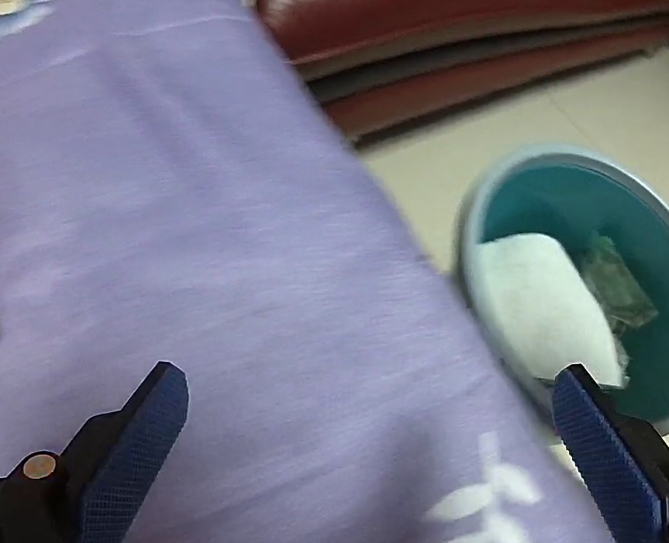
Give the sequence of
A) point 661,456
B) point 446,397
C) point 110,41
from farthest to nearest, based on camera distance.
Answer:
point 110,41 → point 446,397 → point 661,456

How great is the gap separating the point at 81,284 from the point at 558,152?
0.334 metres

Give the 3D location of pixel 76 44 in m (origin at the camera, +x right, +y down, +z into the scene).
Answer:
(-0.157, -0.131, 0.231)

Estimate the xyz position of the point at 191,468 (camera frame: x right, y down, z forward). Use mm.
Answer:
(-49, 67, 148)

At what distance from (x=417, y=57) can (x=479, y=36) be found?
10.7 cm

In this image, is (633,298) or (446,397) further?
(633,298)

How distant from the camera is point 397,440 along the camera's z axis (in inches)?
6.41

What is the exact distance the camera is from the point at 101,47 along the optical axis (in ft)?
0.758

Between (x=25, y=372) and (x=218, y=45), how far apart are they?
0.646ft

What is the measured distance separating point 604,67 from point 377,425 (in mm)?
1456

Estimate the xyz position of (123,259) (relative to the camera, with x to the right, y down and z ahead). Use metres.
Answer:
(-0.084, -0.004, 0.177)

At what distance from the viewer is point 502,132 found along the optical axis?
957mm

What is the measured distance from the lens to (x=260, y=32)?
0.858 feet

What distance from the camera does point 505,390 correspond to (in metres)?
0.180

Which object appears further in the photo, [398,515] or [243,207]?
[243,207]

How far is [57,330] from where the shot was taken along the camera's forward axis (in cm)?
16.0

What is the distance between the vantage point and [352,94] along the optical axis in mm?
617

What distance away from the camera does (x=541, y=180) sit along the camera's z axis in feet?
1.143

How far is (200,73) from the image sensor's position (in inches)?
9.07

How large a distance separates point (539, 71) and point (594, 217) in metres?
0.622

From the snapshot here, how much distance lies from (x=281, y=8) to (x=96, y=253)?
1.209 feet

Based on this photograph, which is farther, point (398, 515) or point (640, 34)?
point (640, 34)

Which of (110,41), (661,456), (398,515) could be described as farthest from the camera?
(110,41)
